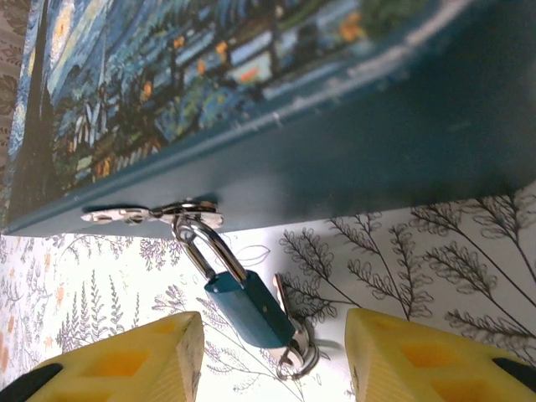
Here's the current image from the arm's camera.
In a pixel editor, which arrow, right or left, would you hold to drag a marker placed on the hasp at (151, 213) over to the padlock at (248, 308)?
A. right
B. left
A.
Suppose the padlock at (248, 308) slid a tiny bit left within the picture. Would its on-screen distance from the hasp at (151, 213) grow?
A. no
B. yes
A.
